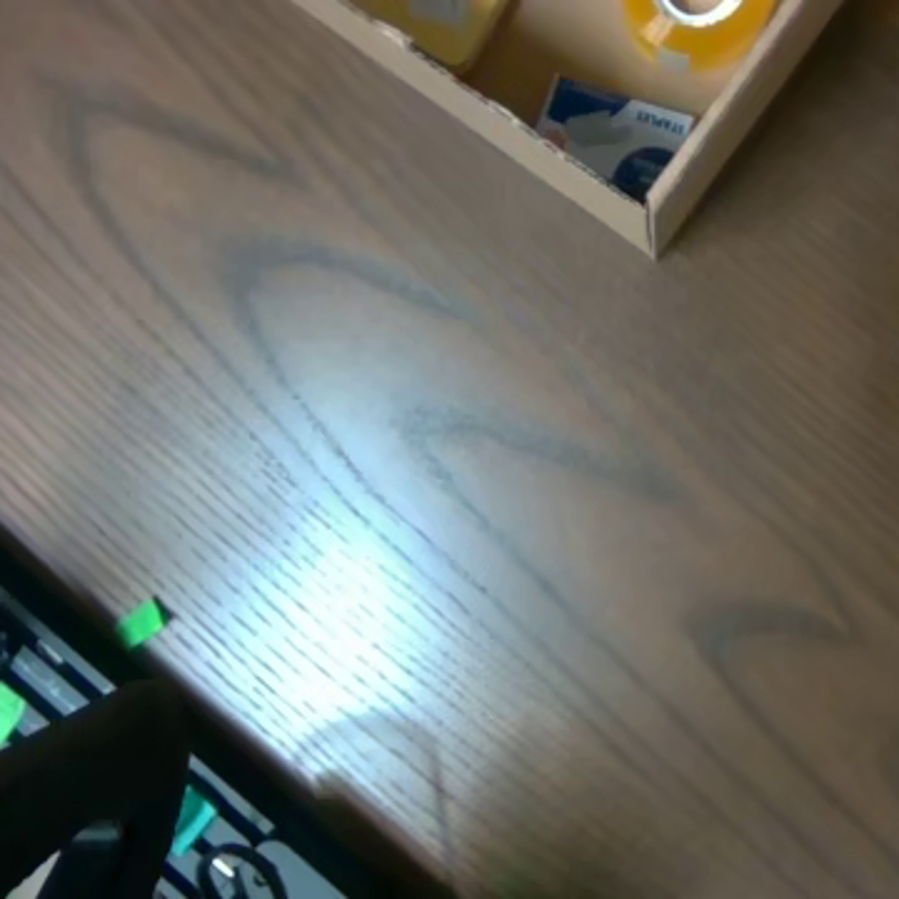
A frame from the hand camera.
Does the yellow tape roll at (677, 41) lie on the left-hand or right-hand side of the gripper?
right
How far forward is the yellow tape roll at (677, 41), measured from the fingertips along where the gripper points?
241 millimetres
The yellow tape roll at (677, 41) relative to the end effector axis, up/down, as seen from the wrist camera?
up by 83 millimetres
